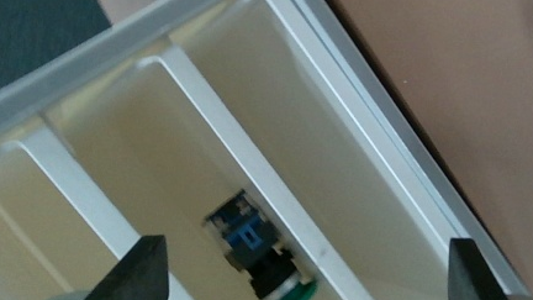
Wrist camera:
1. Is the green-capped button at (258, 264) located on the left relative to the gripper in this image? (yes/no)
yes
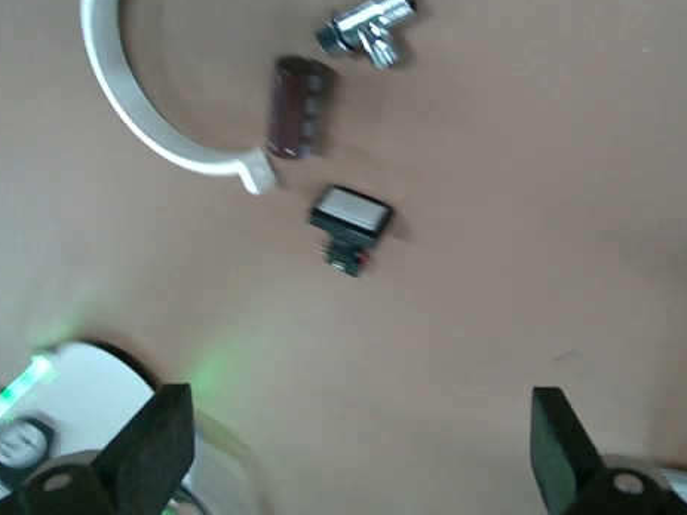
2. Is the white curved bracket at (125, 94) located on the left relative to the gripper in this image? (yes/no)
yes
